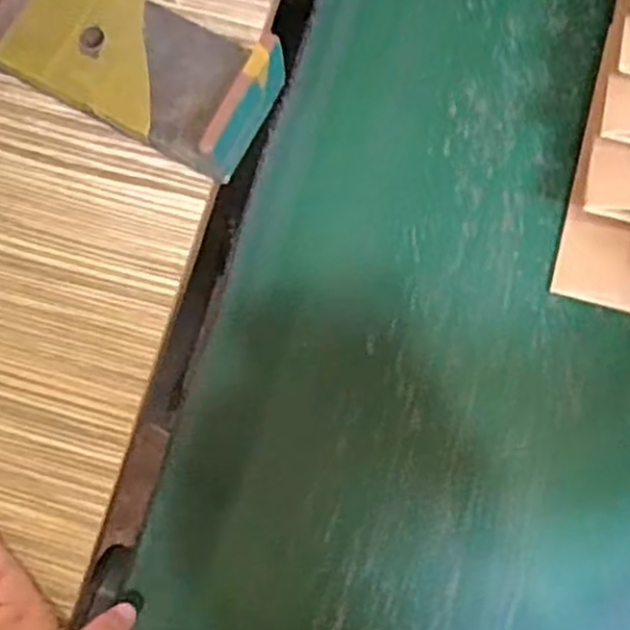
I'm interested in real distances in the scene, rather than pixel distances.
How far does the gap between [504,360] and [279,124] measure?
0.27 metres

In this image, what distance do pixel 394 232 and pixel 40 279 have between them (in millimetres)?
275

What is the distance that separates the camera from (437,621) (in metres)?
0.52

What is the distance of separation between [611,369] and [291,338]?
244 mm

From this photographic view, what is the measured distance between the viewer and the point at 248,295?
0.57 meters

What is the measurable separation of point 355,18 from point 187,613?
19.63 inches

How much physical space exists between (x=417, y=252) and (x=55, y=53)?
0.32 m

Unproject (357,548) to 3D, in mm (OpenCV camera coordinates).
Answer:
(31, 169, 534)

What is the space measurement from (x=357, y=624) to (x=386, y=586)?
0.109 feet

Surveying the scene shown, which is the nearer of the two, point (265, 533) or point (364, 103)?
point (265, 533)

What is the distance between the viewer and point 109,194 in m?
0.56

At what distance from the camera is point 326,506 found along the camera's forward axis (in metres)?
0.54

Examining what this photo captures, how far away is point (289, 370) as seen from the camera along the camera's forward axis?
1.832 ft

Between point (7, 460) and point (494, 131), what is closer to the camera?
point (7, 460)

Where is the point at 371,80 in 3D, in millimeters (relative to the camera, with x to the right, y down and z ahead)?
(48, -199, 625)

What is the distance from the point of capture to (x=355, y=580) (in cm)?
52.9

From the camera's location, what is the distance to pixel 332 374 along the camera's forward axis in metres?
0.56

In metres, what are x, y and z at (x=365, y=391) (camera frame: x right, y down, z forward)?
(0.039, 0.058, 0.558)

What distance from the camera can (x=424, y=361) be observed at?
1.861 ft

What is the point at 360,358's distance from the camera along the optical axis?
56.3 centimetres

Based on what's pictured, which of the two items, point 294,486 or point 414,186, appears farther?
point 414,186
